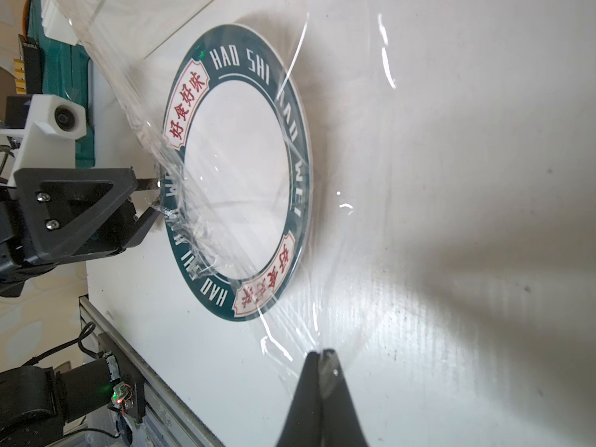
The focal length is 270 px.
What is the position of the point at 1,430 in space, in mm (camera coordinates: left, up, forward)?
(337, -219, 341)

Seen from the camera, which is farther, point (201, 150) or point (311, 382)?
point (201, 150)

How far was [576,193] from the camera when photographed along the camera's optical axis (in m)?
0.076

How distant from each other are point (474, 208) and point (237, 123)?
14.6 cm

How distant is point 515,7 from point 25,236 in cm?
33.3

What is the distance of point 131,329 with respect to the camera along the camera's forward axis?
406 mm

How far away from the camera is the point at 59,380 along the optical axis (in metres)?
0.408

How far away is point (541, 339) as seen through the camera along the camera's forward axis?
0.086 m

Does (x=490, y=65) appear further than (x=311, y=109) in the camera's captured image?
No

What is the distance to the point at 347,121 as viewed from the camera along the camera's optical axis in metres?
0.125

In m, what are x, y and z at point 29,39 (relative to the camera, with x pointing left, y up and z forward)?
(0.413, 0.265, 0.437)

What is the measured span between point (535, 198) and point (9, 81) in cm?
88.4

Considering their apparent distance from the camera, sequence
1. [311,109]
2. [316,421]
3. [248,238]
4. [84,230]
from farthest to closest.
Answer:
[84,230]
[248,238]
[311,109]
[316,421]

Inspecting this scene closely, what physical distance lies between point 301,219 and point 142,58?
249 millimetres

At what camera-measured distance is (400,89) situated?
10.8cm

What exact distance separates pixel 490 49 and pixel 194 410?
33.0 centimetres

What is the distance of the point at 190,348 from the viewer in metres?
0.267

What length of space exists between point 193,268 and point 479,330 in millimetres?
201

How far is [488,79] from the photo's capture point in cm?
8.7

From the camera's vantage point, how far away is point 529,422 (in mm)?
91

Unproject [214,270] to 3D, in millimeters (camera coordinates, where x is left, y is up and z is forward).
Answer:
(62, -33, 211)

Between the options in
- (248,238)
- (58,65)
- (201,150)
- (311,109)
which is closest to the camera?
(311,109)
